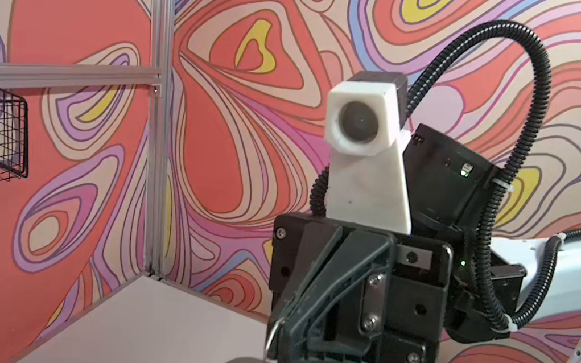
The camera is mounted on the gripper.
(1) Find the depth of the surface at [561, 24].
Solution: 56.7 cm
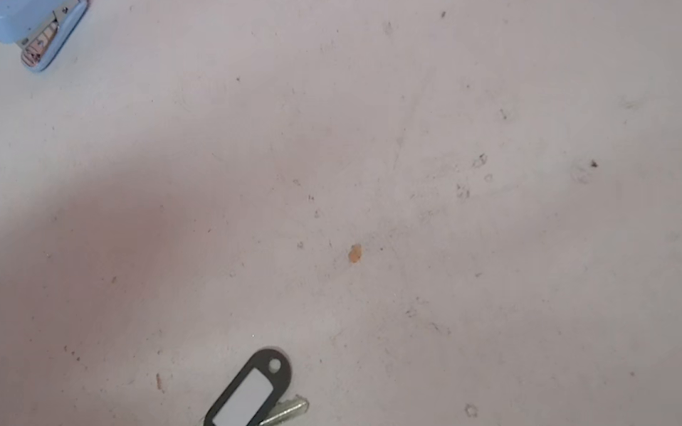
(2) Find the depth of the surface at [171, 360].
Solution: 22.1 cm
